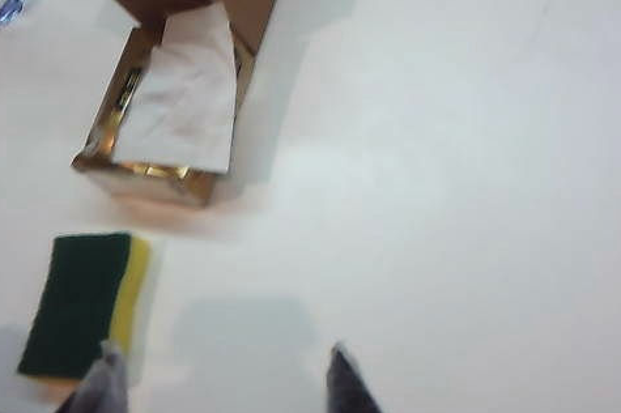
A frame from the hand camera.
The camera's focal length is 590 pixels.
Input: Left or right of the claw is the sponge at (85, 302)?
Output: left
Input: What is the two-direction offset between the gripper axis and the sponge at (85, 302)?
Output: left by 5.4 inches and down by 9.8 inches
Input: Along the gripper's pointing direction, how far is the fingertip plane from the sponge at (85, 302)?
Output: about 9.0 inches
